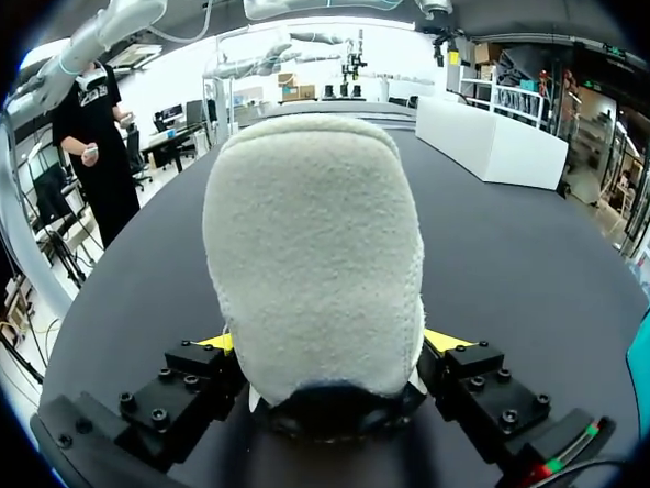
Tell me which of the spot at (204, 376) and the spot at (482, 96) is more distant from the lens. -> the spot at (482, 96)
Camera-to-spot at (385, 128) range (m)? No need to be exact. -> 0.8m
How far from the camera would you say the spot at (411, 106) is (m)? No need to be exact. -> 2.9m
